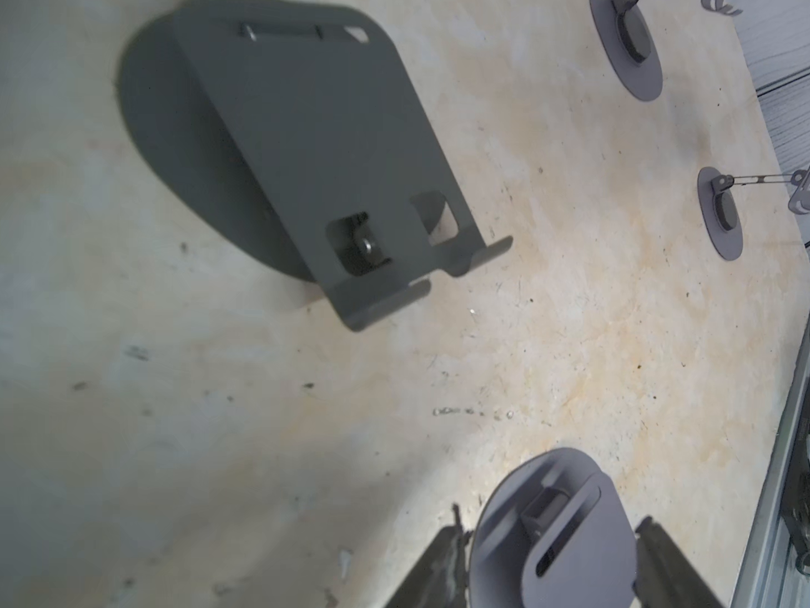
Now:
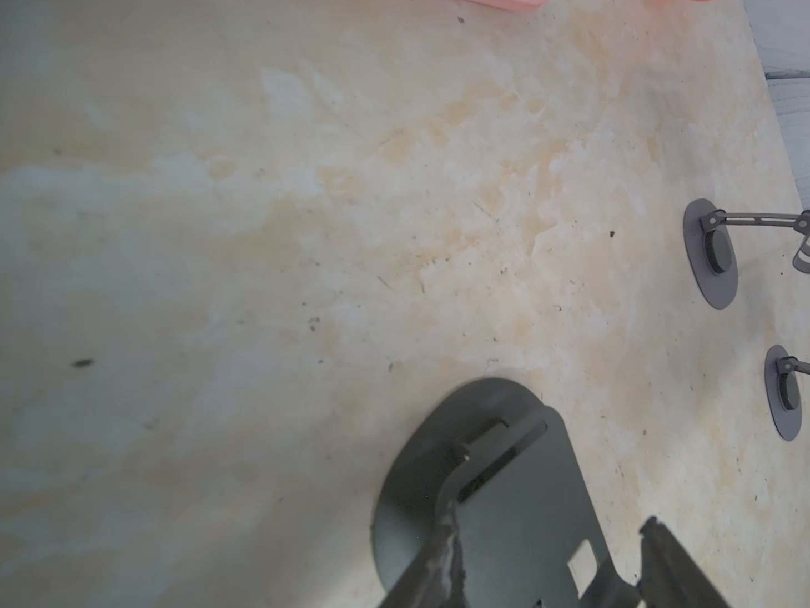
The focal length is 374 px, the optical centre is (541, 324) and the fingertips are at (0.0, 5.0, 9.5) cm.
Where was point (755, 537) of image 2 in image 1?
[687, 329]
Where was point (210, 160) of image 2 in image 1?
out of view
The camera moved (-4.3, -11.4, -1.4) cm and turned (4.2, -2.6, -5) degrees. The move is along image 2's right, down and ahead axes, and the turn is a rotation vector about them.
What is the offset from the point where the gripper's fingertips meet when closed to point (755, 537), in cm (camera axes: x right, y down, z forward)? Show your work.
In image 1: (687, 329)
Lens distortion: small, but non-square pixels can throw off triangulation
Depth ≈ 27.6 cm
Right of the camera ≈ 15.8 cm
Down from the camera ≈ 14.6 cm
From the fingertips = (right, down, depth) − fingertips = (15.8, 14.6, 27.6) − (0.0, 5.0, 9.5) = (15.8, 9.6, 18.1) cm
Would the fingertips close on that exact spot? no
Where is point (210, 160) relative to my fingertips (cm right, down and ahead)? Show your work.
In image 1: out of view, so can't triangulate
Depth ≈ 10.1 cm
Right of the camera ≈ -9.0 cm
Down from the camera ≈ -4.2 cm
From the fingertips = (right, down, depth) − fingertips = (-9.0, -4.2, 10.1) − (0.0, 5.0, 9.5) = (-9.0, -9.2, 0.6) cm
Would the fingertips close on that exact spot? no
